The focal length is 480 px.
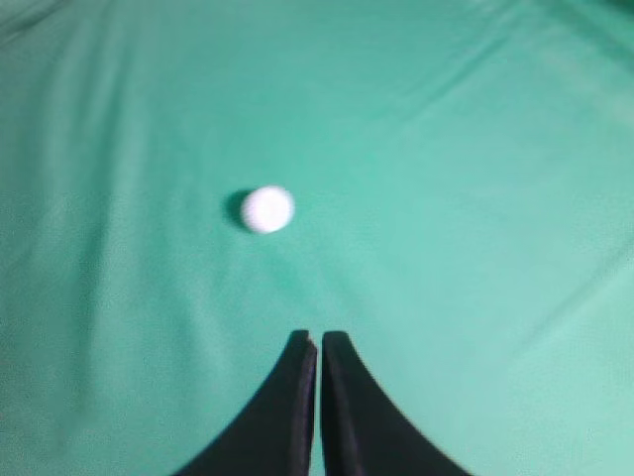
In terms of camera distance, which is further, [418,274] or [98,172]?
[98,172]

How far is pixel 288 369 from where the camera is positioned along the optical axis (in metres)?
0.09

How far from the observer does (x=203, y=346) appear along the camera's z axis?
454 mm

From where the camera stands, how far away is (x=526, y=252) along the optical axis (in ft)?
1.49

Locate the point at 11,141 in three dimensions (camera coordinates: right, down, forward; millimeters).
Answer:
(-366, -93, 582)

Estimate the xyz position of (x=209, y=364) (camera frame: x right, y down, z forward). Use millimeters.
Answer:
(-100, 132, 446)

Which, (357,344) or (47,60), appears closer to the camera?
(357,344)

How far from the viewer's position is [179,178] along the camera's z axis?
0.53 m

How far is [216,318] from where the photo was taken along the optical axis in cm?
46.3

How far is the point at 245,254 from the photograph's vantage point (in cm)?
48.7

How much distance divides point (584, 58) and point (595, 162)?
129 mm

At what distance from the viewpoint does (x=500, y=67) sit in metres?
0.54

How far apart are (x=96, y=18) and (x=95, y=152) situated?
8.27 inches

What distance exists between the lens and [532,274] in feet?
1.46

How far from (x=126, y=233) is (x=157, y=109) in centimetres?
15.6

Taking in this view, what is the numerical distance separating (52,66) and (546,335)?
0.64 meters

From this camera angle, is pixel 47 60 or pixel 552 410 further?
pixel 47 60

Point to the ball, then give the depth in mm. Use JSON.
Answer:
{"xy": [268, 208], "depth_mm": 477}
